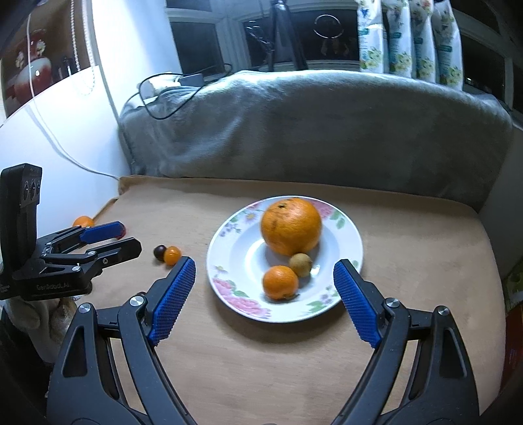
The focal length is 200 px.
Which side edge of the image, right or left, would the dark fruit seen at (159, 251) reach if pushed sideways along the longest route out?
right

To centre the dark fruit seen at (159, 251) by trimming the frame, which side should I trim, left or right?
right

